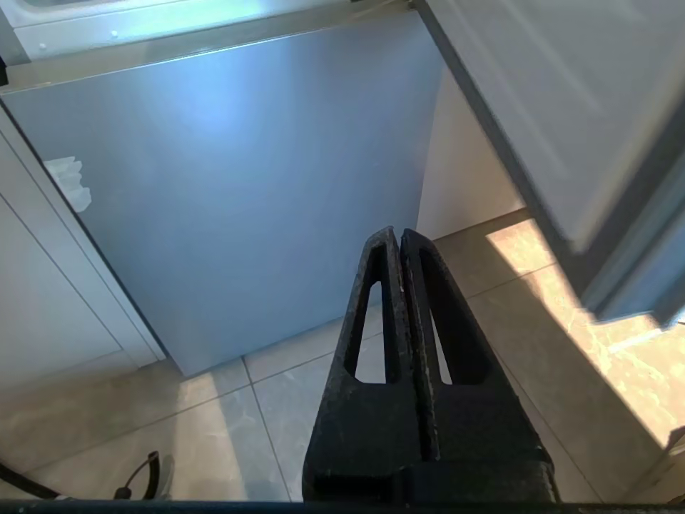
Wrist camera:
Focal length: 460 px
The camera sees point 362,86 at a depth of 73.1 cm.
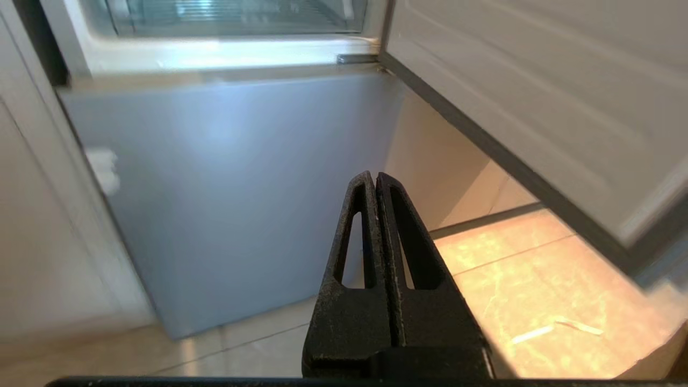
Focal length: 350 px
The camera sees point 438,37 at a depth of 52.2 cm.
